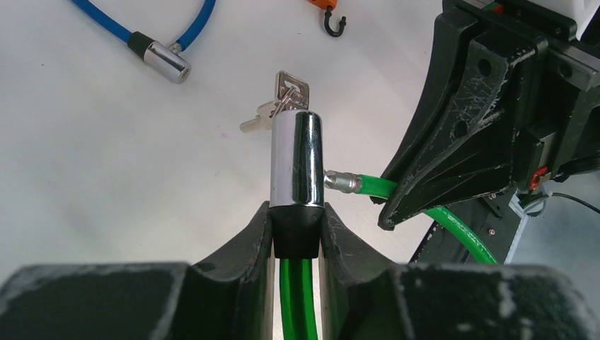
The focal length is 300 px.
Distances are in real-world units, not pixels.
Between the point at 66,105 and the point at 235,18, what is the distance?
8.28 inches

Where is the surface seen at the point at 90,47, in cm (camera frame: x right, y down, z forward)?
(-20.9, -12.2, 29.8)

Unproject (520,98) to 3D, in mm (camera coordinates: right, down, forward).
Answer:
(96, -32, 132)

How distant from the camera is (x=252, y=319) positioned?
60mm

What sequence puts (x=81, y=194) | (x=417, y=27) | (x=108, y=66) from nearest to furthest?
(x=81, y=194) → (x=108, y=66) → (x=417, y=27)

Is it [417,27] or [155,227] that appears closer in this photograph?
[155,227]

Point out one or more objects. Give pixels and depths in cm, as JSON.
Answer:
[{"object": "chrome barrel", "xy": [166, 60], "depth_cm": 30.2}, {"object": "pin", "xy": [339, 181], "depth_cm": 15.8}]

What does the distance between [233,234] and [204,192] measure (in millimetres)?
51

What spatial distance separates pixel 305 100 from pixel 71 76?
0.267 m

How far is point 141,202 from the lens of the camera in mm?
277

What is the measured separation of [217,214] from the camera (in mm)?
300

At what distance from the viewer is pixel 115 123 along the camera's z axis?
0.287 metres

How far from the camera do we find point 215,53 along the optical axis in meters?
0.351

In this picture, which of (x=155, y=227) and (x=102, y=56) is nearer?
(x=155, y=227)

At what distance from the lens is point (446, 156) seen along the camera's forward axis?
161mm

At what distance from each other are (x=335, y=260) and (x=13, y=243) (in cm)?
28.1

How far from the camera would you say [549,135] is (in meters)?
0.142

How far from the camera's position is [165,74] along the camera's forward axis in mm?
309
